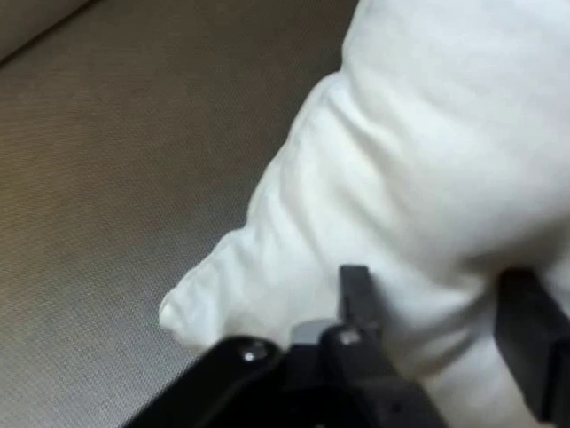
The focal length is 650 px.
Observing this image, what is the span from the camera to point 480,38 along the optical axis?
146 millimetres

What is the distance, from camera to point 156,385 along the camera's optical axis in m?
0.330

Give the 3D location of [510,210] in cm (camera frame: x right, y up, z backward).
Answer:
(5.1, 0.1, -14.7)

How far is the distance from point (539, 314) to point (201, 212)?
0.704 feet

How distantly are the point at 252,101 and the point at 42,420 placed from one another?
0.668 feet

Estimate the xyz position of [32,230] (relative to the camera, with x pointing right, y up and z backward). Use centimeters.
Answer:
(-13.9, -0.9, -36.4)

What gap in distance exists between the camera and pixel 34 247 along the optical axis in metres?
0.362

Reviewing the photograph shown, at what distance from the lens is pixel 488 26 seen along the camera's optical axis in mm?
145

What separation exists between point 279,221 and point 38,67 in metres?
0.251

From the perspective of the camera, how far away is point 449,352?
0.166 meters

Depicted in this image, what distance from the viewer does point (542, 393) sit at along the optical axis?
135mm

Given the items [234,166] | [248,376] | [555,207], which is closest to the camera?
[248,376]

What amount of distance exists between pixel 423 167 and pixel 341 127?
0.087ft

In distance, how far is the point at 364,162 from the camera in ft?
0.532

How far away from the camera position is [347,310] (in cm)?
14.4

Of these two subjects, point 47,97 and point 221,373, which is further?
point 47,97

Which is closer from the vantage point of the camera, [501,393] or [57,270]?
[501,393]

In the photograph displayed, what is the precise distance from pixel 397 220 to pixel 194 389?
0.070 metres

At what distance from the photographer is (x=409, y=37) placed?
0.156 metres

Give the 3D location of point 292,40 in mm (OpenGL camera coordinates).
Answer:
(4, 85, -325)

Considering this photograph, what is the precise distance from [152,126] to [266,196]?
0.174 m

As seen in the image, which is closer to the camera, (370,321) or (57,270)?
(370,321)

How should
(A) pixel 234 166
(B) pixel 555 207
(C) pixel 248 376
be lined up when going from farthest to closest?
(A) pixel 234 166, (B) pixel 555 207, (C) pixel 248 376
